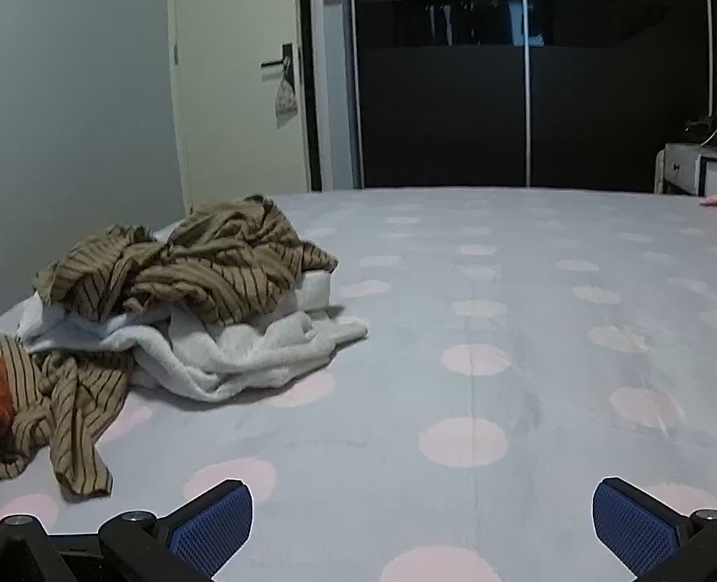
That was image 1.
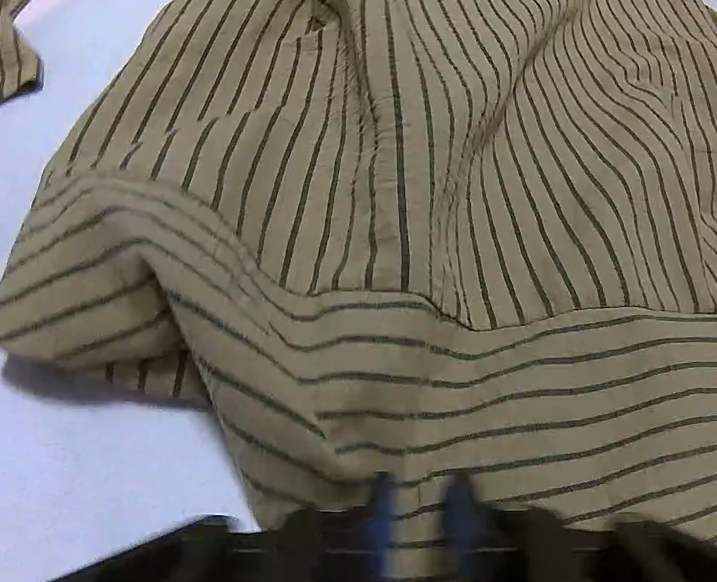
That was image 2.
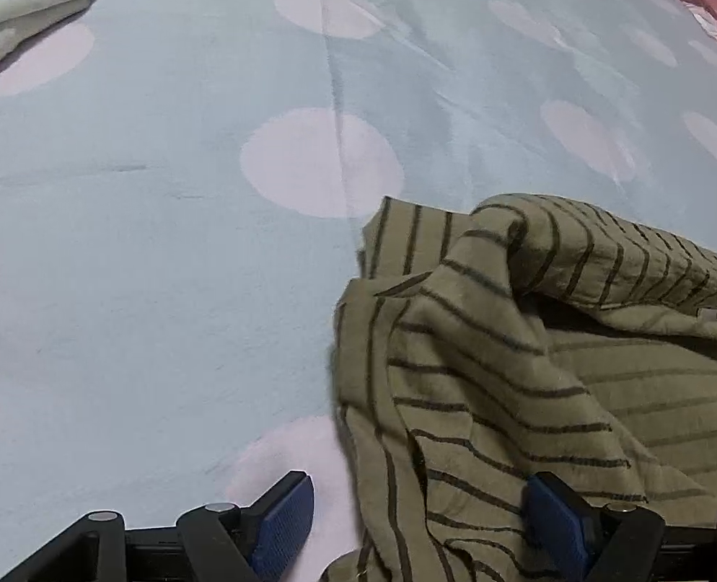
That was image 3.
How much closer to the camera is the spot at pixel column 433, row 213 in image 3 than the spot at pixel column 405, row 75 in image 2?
3.4 centimeters

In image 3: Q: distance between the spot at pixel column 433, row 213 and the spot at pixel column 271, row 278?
~6.3 centimeters

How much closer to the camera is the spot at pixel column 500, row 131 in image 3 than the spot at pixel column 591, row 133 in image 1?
197.6 centimeters

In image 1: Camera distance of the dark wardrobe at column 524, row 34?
~220.3 centimeters

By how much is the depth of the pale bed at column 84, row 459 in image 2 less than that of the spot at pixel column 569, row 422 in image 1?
26.5 centimeters

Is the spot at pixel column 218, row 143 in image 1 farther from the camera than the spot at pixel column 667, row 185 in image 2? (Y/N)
Y

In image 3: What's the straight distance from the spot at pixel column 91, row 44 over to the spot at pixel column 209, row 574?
~26.8 centimeters

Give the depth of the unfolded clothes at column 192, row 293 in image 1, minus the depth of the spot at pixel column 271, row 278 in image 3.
31.6 centimeters

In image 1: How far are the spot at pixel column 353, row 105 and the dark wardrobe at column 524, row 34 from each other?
~87.2 centimeters

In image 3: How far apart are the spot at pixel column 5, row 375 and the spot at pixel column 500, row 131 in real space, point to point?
~25.4 centimeters

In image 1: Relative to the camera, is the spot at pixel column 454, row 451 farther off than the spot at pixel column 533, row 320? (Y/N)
N

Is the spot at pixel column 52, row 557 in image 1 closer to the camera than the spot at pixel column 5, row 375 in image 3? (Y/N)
Y

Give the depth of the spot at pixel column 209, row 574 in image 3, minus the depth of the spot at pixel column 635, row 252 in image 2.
-13.9 centimeters

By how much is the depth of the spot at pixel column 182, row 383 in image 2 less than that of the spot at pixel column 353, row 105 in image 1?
233.7 centimeters

